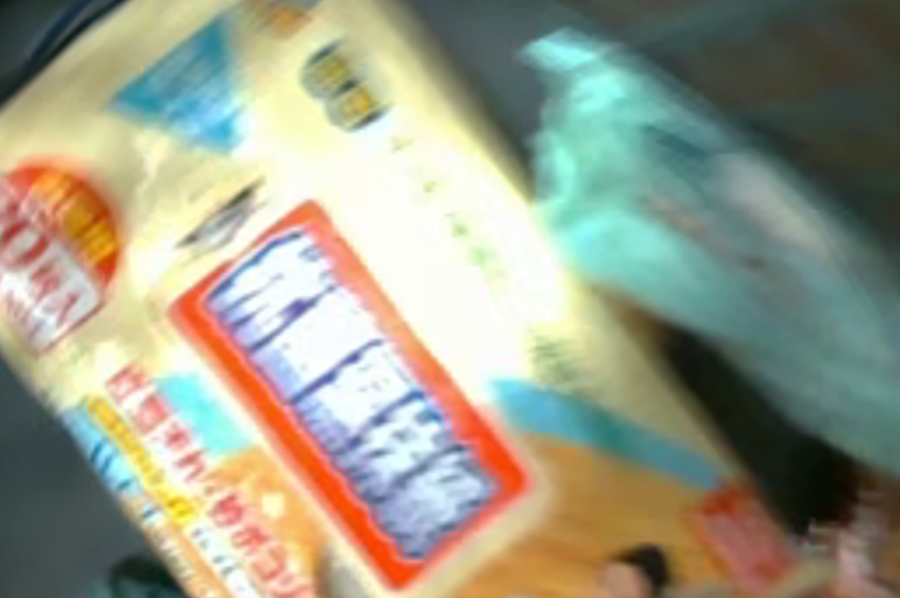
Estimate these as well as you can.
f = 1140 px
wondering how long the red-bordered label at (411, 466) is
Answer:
Approximately 8.0 centimeters
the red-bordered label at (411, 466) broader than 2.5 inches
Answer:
Nope
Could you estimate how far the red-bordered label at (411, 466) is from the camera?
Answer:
Approximately 25.7 centimeters
